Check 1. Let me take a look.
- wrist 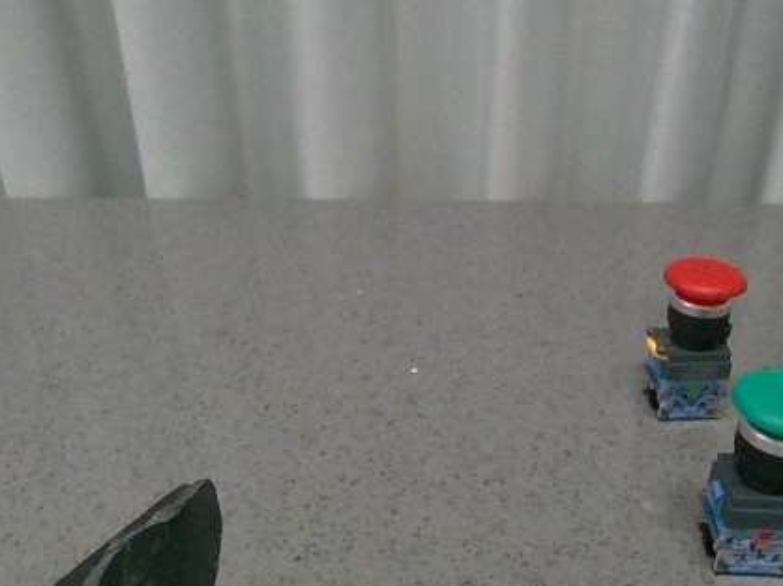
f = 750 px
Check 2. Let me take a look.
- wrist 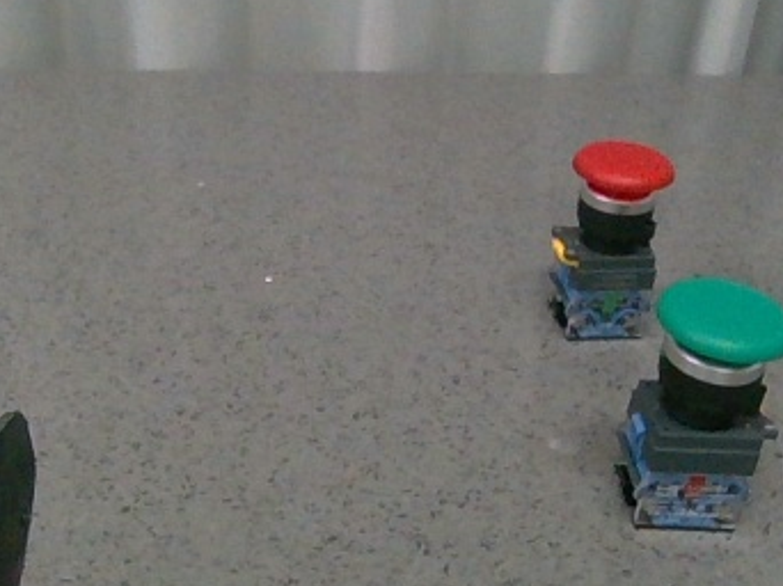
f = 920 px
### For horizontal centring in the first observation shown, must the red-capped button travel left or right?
left

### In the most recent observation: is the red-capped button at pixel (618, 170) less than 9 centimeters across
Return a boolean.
True

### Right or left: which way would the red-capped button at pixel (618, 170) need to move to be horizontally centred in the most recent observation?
left

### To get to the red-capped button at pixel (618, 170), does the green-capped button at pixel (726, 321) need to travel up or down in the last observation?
up

